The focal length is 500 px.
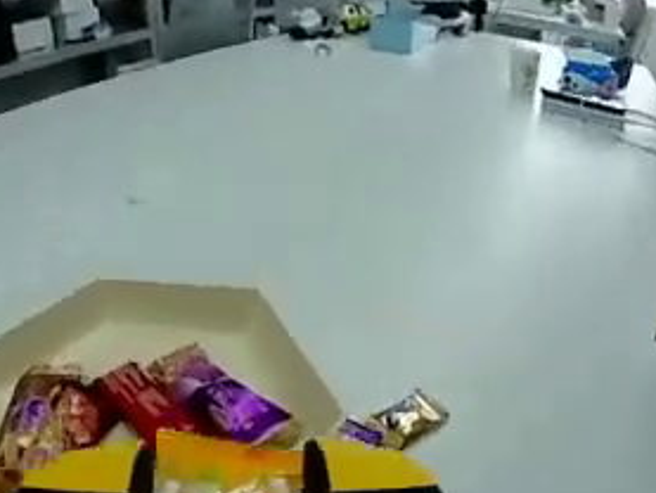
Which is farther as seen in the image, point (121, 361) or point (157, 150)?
point (157, 150)

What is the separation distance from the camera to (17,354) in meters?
0.259

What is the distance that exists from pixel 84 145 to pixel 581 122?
0.805 meters

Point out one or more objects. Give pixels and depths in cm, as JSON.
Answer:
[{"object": "tray", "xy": [129, 318], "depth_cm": 31.3}, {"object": "table", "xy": [496, 247], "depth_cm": 42.8}]

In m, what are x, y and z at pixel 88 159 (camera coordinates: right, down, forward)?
(-0.307, -0.112, 0.589)

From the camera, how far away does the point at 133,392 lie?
24.5cm

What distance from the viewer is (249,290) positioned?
308 millimetres

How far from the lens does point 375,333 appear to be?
33.3 cm

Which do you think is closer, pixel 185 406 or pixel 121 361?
pixel 185 406

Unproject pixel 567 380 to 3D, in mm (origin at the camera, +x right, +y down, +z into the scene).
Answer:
(159, 86, 293)

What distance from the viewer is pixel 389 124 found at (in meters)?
0.717

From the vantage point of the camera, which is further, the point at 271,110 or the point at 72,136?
the point at 271,110

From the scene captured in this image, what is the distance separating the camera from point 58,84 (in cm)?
229.9

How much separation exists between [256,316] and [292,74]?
0.803 metres

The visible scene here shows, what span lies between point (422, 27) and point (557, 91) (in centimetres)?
61.6

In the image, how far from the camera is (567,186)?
21.50 inches

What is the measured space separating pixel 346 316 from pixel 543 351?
0.464 ft

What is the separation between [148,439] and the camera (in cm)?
22.2
